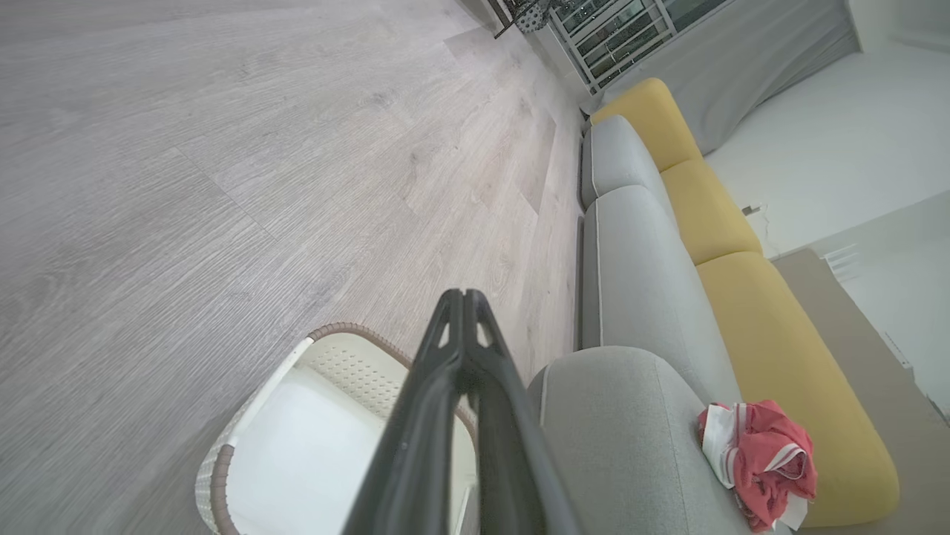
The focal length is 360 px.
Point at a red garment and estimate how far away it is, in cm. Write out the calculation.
Pixel: (770, 455)
Edge pixels: (731, 469), (811, 457)
Span in pixels = sqrt((811 - 731)**2 + (469 - 457)**2) = 81 px
True span ~ 10.8 cm
Distance = focal length * true span / span in pixels = 360 * 10.8 / 81 = 48.0 cm
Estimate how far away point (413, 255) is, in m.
0.79
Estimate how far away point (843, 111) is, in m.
2.55
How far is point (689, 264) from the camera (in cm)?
152.6
